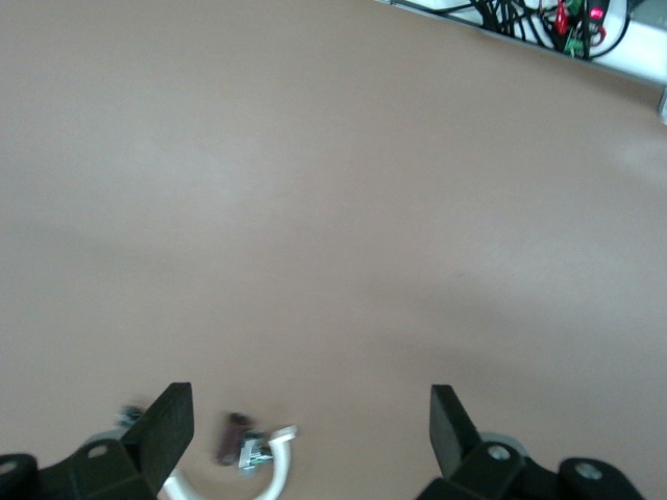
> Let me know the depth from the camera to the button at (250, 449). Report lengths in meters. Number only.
0.531
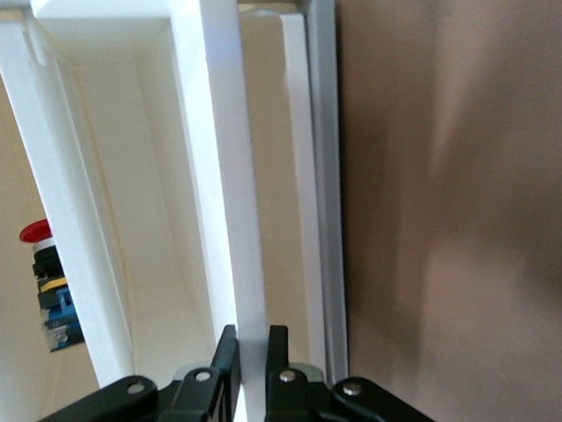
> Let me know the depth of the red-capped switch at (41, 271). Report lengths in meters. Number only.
0.219
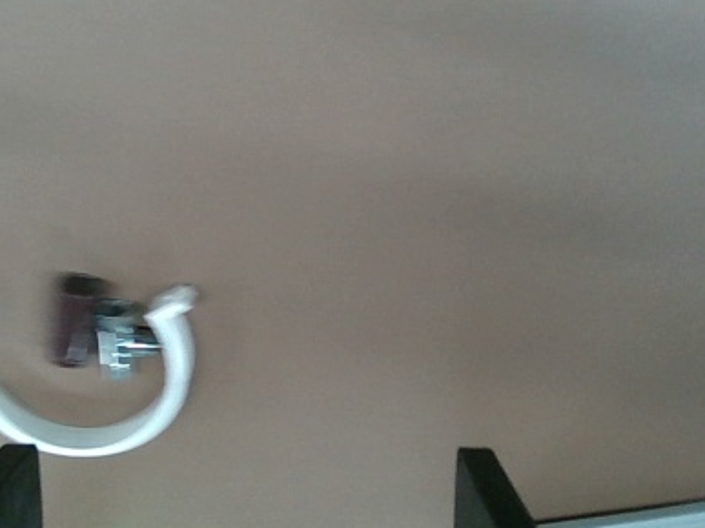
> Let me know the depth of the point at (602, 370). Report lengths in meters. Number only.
0.547
